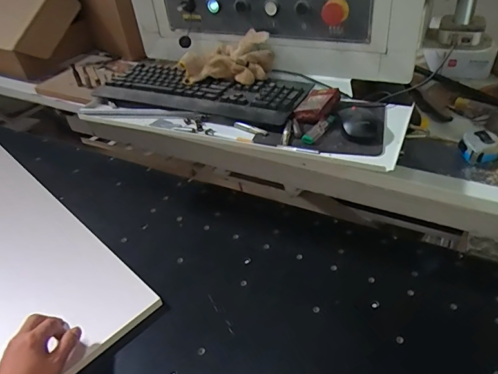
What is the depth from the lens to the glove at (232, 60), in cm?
81.1
